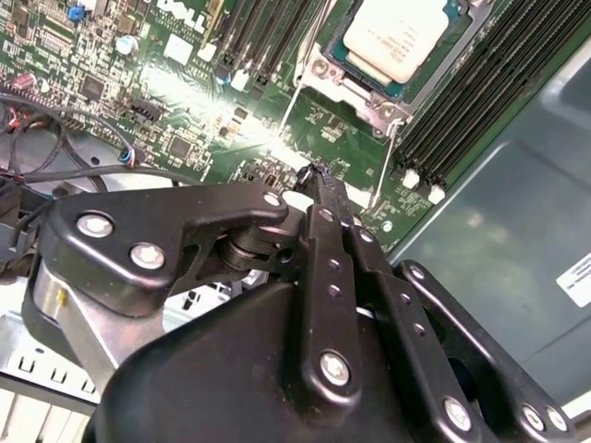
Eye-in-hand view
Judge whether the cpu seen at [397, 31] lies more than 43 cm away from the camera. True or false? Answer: false
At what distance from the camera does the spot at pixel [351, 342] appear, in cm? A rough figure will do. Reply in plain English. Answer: From the look of it, the spot at pixel [351, 342] is 7 cm from the camera.
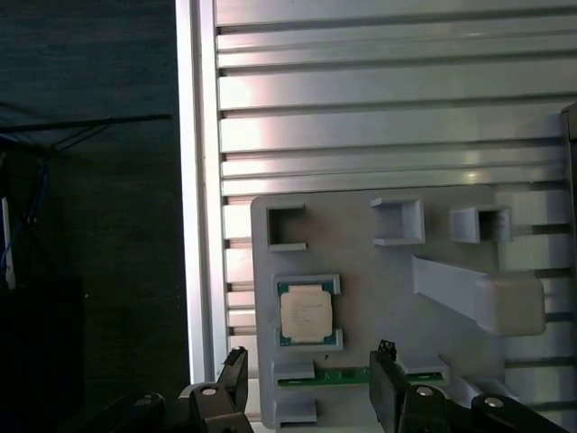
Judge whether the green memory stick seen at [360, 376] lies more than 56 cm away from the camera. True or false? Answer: false
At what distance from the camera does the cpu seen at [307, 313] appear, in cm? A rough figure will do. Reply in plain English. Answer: From the look of it, the cpu seen at [307, 313] is 30 cm from the camera.
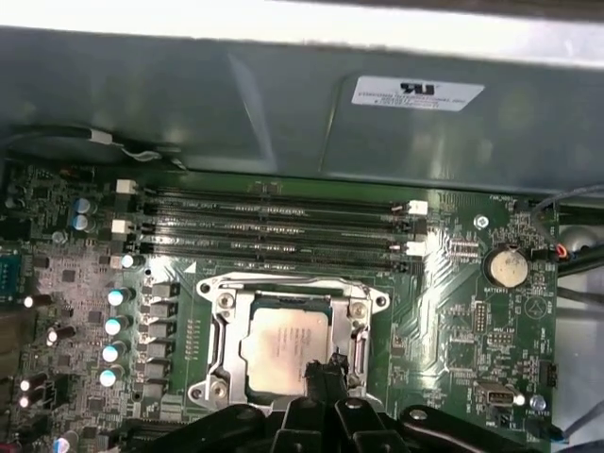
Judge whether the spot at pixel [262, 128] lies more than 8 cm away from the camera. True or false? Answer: true
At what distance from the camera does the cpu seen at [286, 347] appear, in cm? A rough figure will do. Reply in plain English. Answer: From the look of it, the cpu seen at [286, 347] is 19 cm from the camera.
